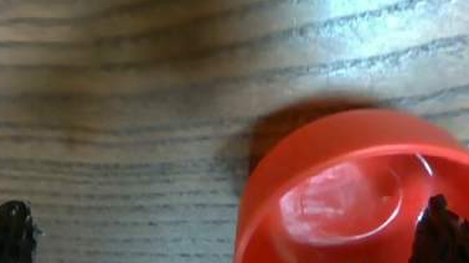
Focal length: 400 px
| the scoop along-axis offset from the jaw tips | 0.016 meters |
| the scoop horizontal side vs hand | right |
